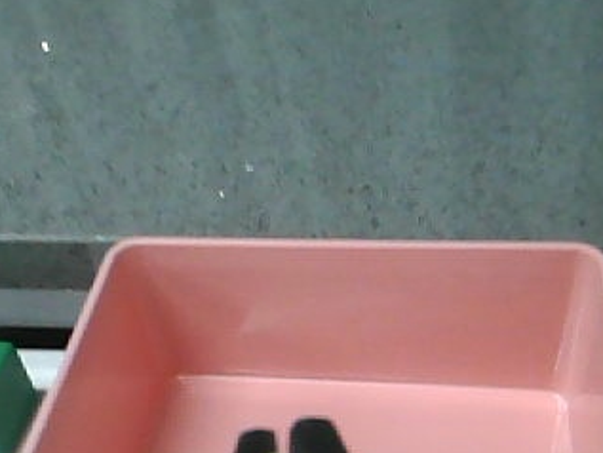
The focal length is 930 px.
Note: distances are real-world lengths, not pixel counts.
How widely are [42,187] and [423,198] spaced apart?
0.213 meters

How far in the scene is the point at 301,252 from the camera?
454mm

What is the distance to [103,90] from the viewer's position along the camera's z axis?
1.972ft

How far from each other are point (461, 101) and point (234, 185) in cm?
14.5

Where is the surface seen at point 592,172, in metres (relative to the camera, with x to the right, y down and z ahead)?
(0.151, -0.028, 0.493)

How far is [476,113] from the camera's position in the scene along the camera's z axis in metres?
0.544

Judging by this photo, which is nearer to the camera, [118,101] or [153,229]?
[153,229]

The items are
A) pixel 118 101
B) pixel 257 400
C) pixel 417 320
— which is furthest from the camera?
pixel 118 101

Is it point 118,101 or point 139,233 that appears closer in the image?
point 139,233

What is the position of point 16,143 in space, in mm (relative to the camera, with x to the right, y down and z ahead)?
(-172, -50, 562)

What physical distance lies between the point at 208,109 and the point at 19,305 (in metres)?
0.162

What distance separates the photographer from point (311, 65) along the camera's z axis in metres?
0.602

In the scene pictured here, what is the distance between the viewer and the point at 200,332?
50.1 cm

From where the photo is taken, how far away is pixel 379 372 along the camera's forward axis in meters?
0.504

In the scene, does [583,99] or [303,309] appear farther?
[583,99]

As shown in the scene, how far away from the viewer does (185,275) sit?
47.4cm

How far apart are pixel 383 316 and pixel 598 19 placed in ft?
0.875

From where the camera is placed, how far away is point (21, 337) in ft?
1.831

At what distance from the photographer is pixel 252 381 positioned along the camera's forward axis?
520 millimetres

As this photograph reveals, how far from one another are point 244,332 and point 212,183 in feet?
0.277

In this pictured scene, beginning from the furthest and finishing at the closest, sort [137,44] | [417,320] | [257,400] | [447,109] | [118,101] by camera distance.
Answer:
[137,44] → [118,101] → [447,109] → [257,400] → [417,320]

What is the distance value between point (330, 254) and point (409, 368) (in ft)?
0.292

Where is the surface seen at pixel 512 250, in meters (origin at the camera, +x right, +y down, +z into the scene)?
(0.098, 0.011, 0.438)
